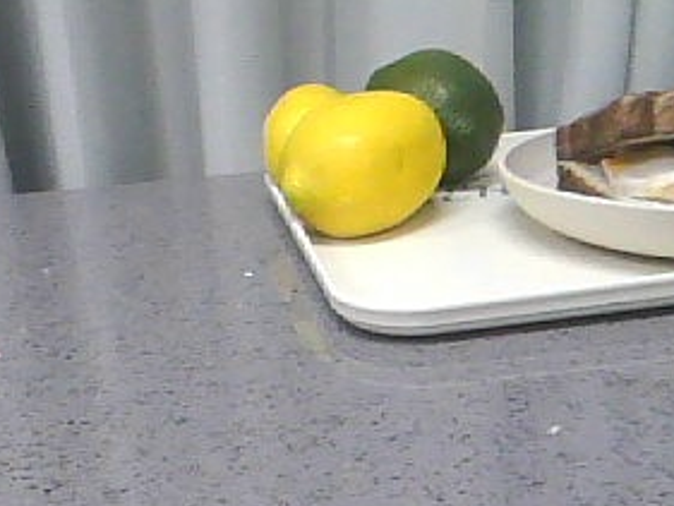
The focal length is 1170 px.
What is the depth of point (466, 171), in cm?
59.5
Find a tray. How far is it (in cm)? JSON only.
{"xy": [471, 264], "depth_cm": 48.9}
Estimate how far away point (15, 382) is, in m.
0.420
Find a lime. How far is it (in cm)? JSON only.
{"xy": [440, 77], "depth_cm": 58.2}
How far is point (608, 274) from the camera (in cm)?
46.2
